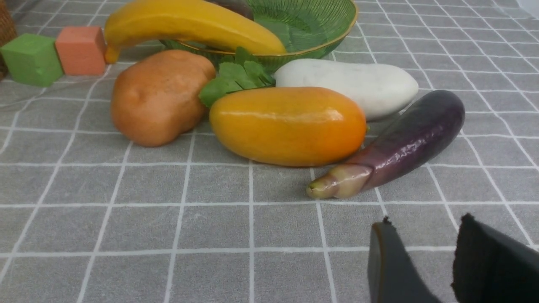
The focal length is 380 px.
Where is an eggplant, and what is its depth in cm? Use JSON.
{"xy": [422, 133], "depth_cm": 29.1}
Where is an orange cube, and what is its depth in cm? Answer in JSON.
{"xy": [79, 43], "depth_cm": 36.2}
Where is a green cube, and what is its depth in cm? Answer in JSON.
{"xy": [28, 53], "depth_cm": 34.2}
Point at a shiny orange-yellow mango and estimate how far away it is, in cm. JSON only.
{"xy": [287, 126], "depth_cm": 26.6}
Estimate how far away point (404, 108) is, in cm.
35.4
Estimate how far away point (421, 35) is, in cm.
49.7
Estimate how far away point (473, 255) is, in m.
0.103
